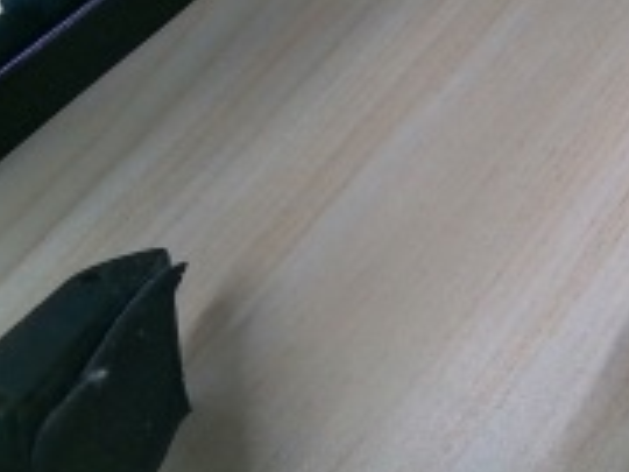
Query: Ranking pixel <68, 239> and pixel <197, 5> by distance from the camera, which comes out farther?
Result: pixel <197, 5>
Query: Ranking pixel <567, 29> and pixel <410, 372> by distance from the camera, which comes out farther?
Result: pixel <567, 29>
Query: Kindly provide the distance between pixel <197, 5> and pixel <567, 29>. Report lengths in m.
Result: 0.067 m
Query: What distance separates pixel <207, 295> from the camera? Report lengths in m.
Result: 0.113 m
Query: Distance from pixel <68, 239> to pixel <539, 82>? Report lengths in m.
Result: 0.081 m
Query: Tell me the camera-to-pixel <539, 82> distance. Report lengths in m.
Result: 0.127 m
